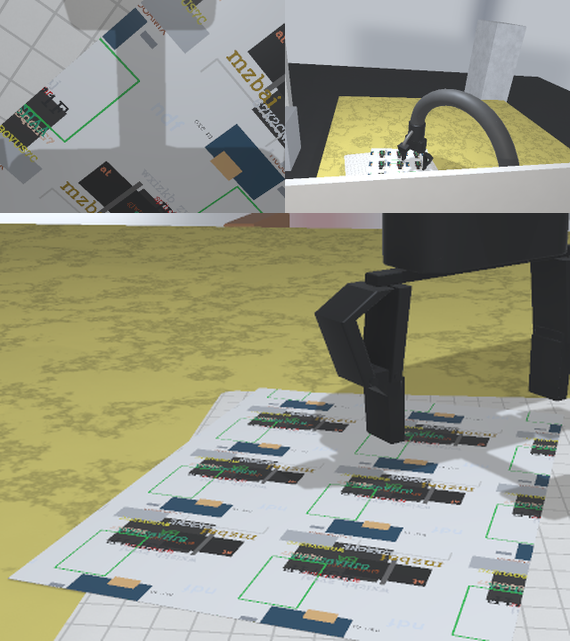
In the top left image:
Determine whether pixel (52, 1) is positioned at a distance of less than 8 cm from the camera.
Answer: No
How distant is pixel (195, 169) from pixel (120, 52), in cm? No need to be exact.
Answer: 6 cm
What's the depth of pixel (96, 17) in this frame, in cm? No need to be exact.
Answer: 14 cm
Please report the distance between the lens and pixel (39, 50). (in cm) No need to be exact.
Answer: 15 cm
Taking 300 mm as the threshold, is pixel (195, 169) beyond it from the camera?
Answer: No
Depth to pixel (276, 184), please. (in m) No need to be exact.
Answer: 0.17 m
